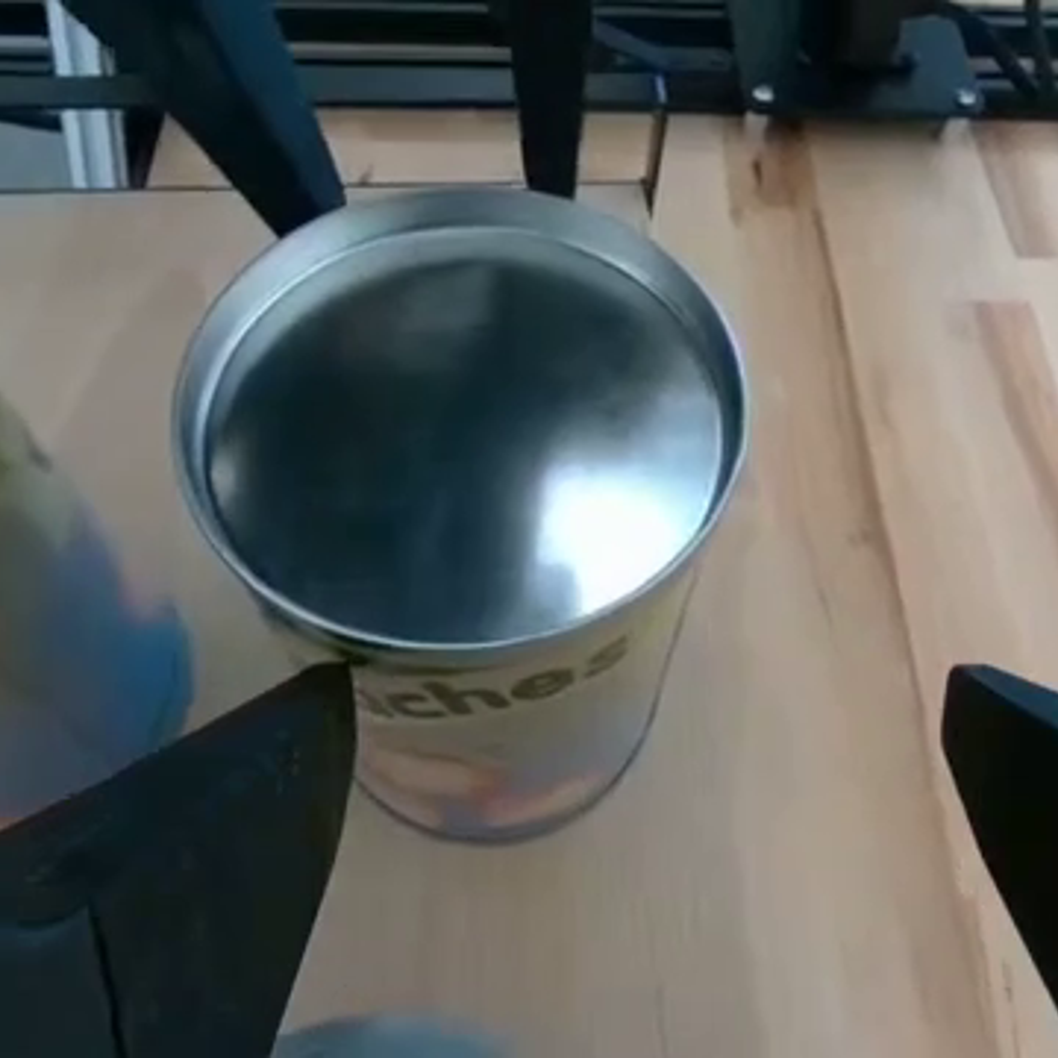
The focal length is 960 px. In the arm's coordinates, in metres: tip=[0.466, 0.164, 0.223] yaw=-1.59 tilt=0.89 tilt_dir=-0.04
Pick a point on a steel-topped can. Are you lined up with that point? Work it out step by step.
Steel-topped can: pixel (465, 504)
Where the gripper would land if lowered vertically: (590, 955)
Gap right in the image ≈ -0.022 m
Gap up in the image ≈ 0.016 m
Image right, in the arm's axes = (cos(yaw), sin(yaw)) = (cos(-1.59), sin(-1.59)) = (-0.019, -1.000)
Image up, in the arm's axes = (-sin(yaw), cos(yaw)) = (1.000, -0.019)
Move = gap right * image right + gap up * image up = -0.022 * (-0.019, -1.000) + 0.016 * (1.000, -0.019) = (0.016, 0.022) m
New position = tip + move = (0.466, 0.164) + (0.016, 0.022) = (0.482, 0.186) m
Length of the move = sqrt(0.016^2 + 0.022^2) = 0.027 m
Lined up (within 0.02 m)? 0.027 >= 0.02, so no
